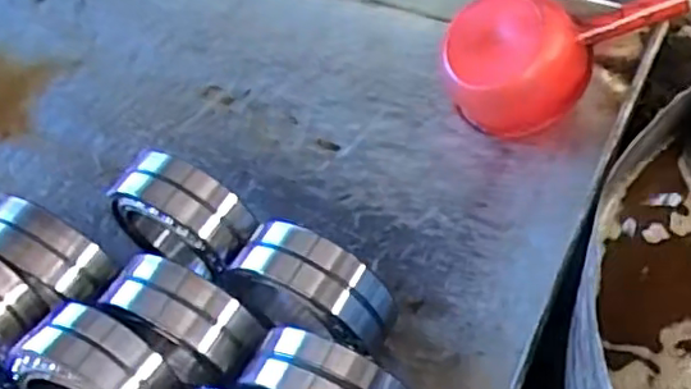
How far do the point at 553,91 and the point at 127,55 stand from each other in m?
0.567

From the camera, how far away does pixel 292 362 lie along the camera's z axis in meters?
0.651

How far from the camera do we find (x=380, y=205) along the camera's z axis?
0.899 m

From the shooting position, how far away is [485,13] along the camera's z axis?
838 millimetres

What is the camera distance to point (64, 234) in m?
0.743

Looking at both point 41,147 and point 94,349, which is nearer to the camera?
point 94,349

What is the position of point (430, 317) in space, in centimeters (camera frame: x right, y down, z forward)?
(9.0, 13.1, 80.1)

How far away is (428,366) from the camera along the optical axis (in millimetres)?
770

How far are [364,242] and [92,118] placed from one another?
0.402 metres

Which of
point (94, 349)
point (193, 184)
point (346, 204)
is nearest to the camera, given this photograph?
point (94, 349)

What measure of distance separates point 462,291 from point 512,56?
26.8 cm

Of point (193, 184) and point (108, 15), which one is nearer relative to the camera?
point (193, 184)

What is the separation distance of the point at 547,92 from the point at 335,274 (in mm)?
344

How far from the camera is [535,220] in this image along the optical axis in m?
0.854

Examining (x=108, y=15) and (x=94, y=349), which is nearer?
(x=94, y=349)

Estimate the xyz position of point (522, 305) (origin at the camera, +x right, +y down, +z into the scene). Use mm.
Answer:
(188, 117, 799)

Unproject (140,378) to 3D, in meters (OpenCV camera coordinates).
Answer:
(-0.178, 0.160, 0.665)

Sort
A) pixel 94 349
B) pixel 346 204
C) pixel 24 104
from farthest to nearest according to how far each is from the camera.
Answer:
pixel 24 104
pixel 346 204
pixel 94 349

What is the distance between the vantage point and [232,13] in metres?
1.063

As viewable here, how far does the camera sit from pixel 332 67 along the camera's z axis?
3.304 ft

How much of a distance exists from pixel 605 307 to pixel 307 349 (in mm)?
248

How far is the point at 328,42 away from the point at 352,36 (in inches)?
1.35

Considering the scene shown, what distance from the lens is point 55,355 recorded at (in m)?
0.659
